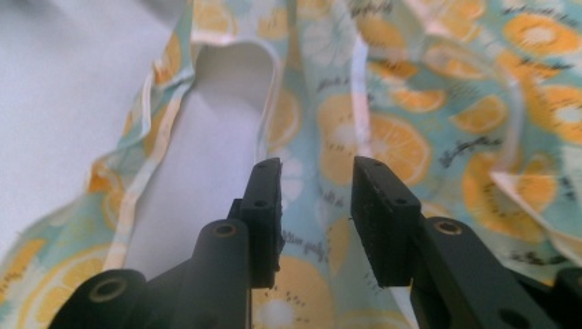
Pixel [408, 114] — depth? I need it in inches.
6.6 inches from the camera.

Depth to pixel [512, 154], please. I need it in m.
It's about 0.152 metres away.

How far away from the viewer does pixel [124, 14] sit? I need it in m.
0.239 metres from the camera.

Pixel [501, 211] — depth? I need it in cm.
13.6 centimetres from the camera.

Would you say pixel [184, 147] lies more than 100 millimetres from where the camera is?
Yes.

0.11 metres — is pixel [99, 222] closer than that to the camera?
No.

